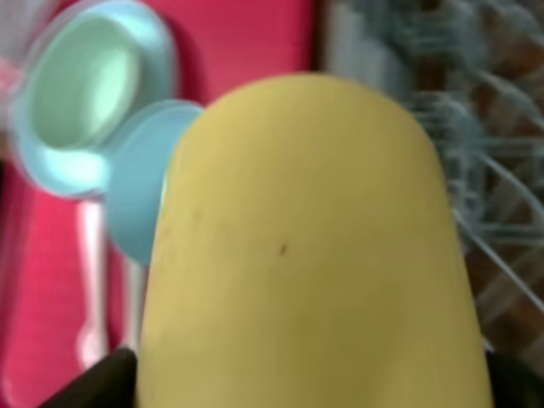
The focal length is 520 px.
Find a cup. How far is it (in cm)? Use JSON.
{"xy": [312, 252], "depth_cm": 7.7}
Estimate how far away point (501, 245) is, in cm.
30.7
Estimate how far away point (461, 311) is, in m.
0.084
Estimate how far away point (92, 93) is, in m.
0.472
